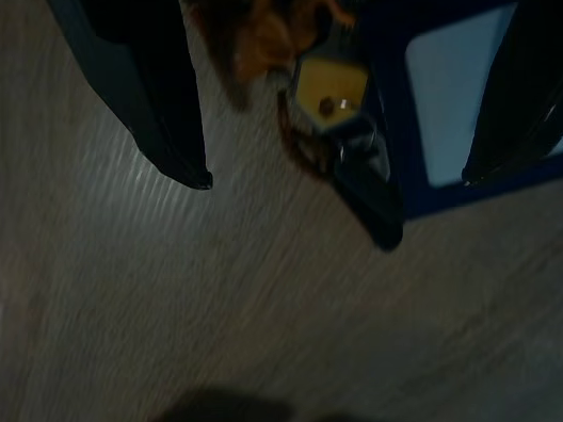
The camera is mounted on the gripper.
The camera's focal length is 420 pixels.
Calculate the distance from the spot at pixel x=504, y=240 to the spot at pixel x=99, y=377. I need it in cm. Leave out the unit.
19.3

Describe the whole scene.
A dimly lit wood-grain surface is seen between two gripper fingers. A cluster of small items lies near the top, beside a flat panel with a border. The lower part of the surface is mostly empty, with a dark shadow at the bottom edge.

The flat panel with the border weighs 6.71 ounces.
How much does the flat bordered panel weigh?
6.71 ounces

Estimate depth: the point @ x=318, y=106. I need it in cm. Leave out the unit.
12.2

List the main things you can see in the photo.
Gripper fingers, a small six-sided piece, an orange-brown item, a dark-ended item, a bordered flat panel, a wood-grain surface

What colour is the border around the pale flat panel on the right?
The border is dark blue.

